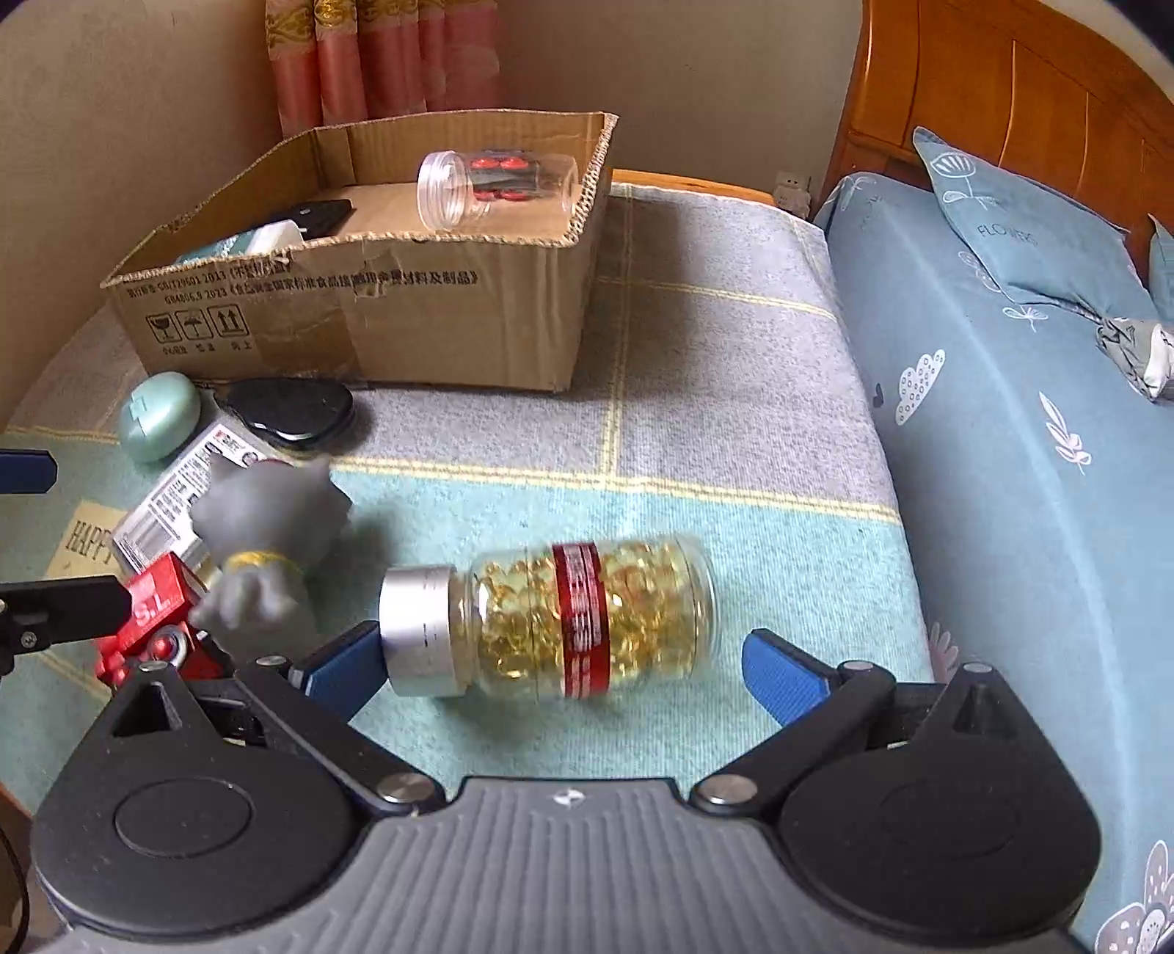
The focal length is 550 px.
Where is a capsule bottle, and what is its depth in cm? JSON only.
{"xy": [565, 617], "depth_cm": 14.3}
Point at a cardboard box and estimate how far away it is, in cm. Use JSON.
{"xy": [351, 309], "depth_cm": 20.8}
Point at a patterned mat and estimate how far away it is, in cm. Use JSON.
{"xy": [698, 352], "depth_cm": 27.0}
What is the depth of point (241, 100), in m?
0.427
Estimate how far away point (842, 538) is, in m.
0.207
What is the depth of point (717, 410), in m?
0.245
